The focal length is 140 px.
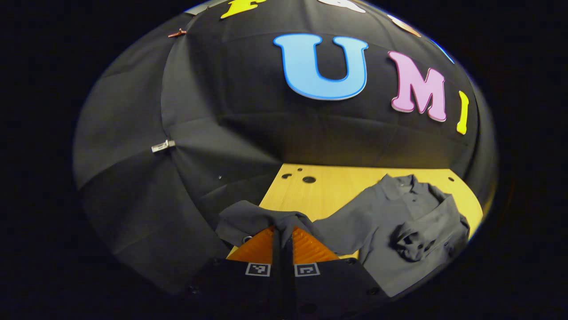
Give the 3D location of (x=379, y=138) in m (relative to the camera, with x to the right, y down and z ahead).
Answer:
(0.391, -0.109, 0.478)

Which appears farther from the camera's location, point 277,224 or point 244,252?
point 277,224

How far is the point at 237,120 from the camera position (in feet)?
1.713

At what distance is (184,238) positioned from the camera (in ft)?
1.424

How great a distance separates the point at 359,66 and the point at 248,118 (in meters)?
0.477

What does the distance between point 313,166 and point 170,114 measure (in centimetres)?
69.4

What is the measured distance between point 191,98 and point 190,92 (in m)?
0.029

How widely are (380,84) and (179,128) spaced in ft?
2.608

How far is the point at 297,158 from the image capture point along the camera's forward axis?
2.108 ft

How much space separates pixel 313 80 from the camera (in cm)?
38.8

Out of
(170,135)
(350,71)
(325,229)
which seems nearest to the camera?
(325,229)

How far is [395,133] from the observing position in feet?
1.436

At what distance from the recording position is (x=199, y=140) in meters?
0.506

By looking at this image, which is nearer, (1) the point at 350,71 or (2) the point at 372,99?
(1) the point at 350,71

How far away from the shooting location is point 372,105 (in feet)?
1.314

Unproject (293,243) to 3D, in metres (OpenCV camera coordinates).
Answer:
(0.008, 0.075, 0.099)

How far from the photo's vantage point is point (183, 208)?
0.490 metres

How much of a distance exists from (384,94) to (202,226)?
1.004 m

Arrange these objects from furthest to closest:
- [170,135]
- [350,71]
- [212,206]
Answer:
[212,206]
[170,135]
[350,71]

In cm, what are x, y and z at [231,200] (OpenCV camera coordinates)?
(-25.2, 20.9, 63.9)

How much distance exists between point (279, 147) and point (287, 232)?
0.508m

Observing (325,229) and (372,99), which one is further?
(372,99)

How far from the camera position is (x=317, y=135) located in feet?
1.747
